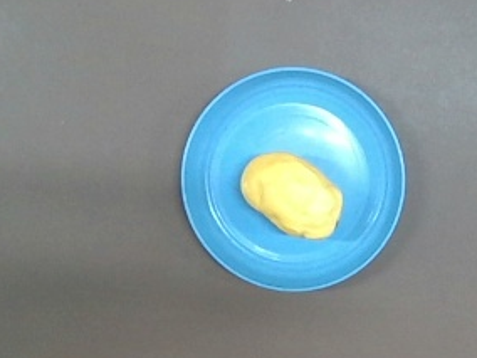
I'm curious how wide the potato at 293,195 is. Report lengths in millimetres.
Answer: about 58 mm
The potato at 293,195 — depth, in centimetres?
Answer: about 54.0 cm
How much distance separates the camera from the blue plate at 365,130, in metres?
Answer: about 0.565 m
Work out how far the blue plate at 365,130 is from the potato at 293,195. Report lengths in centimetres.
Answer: about 8.9 cm
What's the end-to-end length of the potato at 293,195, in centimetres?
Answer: about 9.1 cm
